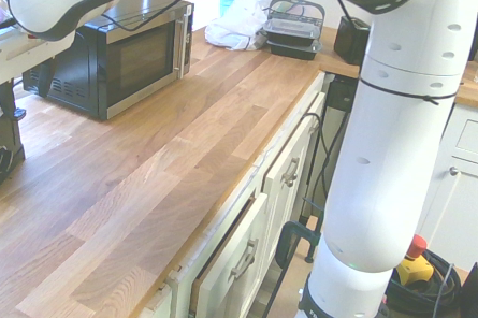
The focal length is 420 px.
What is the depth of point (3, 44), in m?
0.63
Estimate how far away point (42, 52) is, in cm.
72.6
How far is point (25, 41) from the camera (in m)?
0.67
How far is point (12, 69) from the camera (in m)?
0.67
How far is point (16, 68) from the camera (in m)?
0.68
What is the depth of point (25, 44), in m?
0.68
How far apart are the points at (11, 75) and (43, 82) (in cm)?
12.2
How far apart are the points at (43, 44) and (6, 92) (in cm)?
10.0
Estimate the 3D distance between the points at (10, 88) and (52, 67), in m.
0.10
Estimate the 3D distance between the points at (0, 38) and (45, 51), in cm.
10.6
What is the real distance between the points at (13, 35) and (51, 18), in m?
0.16
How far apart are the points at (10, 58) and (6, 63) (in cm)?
1.0
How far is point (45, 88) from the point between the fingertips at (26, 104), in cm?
4.6
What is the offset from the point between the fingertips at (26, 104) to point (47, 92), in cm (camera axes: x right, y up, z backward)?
2.9, 2.3, -2.9
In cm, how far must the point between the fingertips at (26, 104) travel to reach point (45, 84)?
5.1
